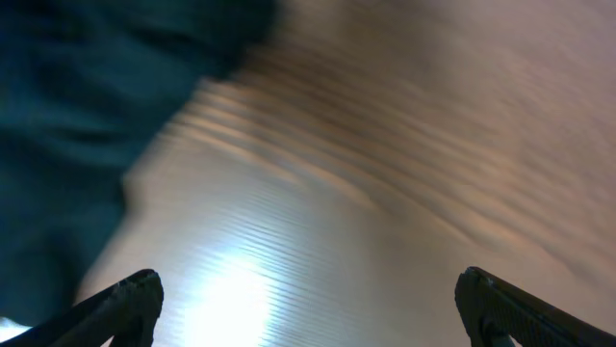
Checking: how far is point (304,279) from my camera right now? 230 mm.
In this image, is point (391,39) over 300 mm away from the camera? No.
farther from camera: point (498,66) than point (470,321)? Yes.
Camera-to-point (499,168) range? 234 mm.
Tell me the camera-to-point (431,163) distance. 230 mm.
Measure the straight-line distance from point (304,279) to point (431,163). 127 mm.
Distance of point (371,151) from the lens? 227 mm.
